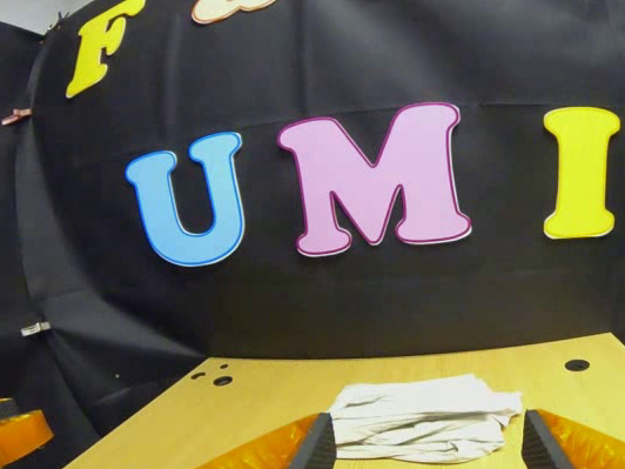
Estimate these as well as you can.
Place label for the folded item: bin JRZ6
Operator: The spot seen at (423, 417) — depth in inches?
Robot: Roughly 21.5 inches.
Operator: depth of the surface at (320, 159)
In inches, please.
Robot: 28.7 inches from the camera.
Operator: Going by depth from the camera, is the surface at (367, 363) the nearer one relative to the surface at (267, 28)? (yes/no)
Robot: No
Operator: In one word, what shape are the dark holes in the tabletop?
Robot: Round
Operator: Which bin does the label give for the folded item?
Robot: The folded item should go in bin JRZ6.
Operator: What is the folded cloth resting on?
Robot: The wooden table
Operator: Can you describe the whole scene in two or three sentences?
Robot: A folded white cloth lies on a light wooden table, with gripper fingers and orange parts visible along the bottom edge. Behind the table hangs a black backdrop decorated with large colourful letters, including a blue U, a pink M and a yellow I.
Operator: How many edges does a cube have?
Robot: Twelve edges
